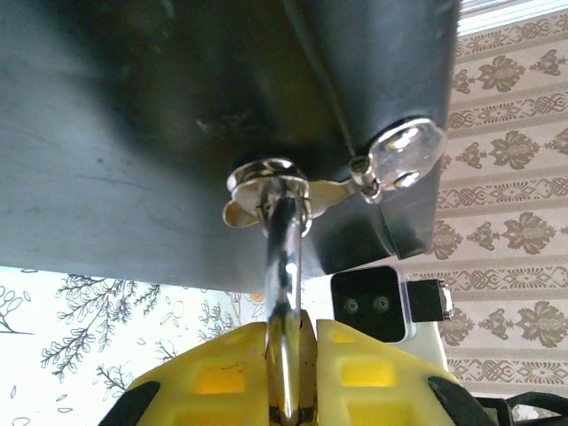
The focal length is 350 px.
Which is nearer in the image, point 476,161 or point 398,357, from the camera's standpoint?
point 398,357

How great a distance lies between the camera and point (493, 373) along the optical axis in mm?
539

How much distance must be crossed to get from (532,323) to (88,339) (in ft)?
2.041

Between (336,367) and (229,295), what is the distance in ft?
0.546

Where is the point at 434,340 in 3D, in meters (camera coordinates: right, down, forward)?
(0.081, 0.069, 0.188)

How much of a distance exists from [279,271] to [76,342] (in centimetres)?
10.0

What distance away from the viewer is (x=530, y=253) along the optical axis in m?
0.547

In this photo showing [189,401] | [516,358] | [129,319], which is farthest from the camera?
[516,358]

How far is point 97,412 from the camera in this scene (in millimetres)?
127

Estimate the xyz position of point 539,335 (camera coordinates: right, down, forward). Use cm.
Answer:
(38.8, 18.8, 52.6)

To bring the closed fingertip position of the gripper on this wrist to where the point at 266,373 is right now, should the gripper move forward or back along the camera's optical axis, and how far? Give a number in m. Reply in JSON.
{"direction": "back", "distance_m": 0.025}

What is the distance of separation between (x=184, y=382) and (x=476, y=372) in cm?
61.9

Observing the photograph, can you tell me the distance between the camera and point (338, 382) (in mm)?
62

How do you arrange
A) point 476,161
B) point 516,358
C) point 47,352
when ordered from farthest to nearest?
point 476,161 → point 516,358 → point 47,352

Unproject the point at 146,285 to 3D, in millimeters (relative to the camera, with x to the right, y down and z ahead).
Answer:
(-64, 33, 157)

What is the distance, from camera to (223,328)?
0.214 metres

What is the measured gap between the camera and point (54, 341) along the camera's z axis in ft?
0.376

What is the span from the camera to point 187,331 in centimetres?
18.1

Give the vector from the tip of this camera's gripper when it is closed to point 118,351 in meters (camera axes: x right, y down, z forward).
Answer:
(-0.070, 0.021, 0.045)

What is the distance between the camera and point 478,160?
59.3 centimetres

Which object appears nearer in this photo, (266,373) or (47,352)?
(266,373)

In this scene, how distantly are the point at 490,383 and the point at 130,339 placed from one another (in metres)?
0.591

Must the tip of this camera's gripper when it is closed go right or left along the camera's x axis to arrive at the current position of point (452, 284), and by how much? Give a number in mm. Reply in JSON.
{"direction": "right", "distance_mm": 276}

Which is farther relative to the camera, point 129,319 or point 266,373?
point 129,319

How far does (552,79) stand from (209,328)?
0.681 m

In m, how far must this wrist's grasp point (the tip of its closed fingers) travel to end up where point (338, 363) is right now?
0.027

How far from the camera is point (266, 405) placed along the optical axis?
61mm
